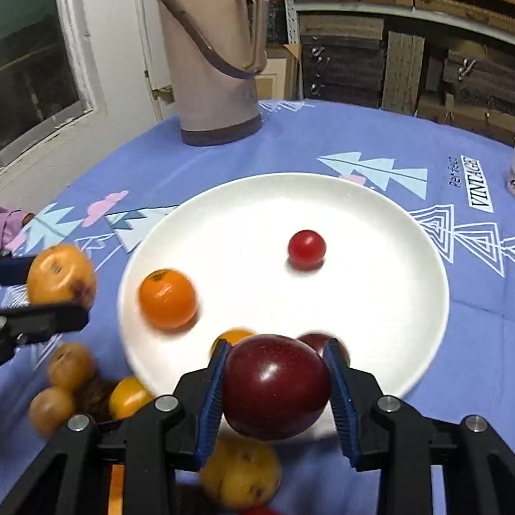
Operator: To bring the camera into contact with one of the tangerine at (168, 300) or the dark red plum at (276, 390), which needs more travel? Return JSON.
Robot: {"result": "the tangerine"}
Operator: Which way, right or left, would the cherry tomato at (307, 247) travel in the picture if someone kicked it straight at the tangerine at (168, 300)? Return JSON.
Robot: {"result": "left"}
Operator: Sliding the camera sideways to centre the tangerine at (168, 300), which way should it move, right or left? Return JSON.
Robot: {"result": "left"}
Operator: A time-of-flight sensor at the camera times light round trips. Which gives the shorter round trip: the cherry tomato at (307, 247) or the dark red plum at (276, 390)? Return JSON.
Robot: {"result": "the dark red plum"}
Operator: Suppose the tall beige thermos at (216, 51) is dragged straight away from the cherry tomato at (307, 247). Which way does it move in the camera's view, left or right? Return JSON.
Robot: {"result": "left"}
